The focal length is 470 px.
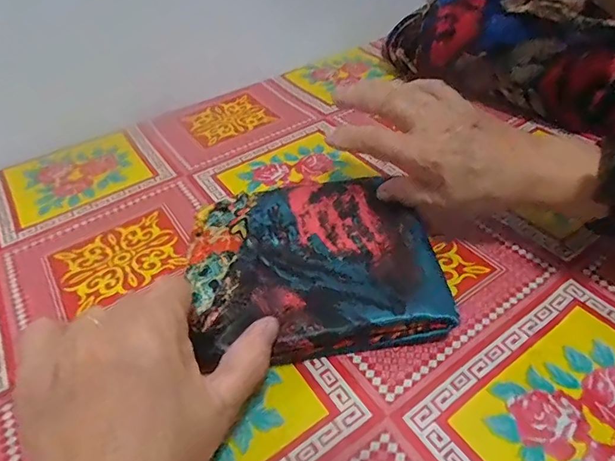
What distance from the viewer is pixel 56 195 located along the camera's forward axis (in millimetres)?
456

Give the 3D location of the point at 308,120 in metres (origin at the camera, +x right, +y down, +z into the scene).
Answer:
(0.002, -0.118, 0.503)

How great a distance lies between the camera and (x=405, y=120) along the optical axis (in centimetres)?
31.2

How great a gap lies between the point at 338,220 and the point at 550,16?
0.313m

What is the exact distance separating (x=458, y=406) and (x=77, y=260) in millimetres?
299

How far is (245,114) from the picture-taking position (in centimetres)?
52.9

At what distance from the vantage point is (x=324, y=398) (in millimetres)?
270

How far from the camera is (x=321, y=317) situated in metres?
0.274

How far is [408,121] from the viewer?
0.312 m

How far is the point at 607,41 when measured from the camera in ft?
1.268

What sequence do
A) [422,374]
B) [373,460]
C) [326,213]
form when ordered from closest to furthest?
[373,460], [422,374], [326,213]

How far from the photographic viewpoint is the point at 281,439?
257 mm

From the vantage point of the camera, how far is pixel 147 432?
0.694 feet

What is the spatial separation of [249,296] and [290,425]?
0.253 ft

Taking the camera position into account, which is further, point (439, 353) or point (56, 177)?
point (56, 177)

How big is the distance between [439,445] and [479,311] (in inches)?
3.53

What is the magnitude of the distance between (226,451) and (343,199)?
0.184 metres

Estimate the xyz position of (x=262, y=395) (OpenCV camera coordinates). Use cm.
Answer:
(-2.5, 9.5, 27.7)

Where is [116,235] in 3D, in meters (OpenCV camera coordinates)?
(-0.155, 0.003, 0.401)

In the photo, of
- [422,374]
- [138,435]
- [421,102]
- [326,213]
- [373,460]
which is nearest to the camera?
[138,435]

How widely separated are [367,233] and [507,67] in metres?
0.239

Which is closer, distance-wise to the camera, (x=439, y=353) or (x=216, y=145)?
(x=439, y=353)

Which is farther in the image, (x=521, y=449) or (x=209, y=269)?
(x=209, y=269)
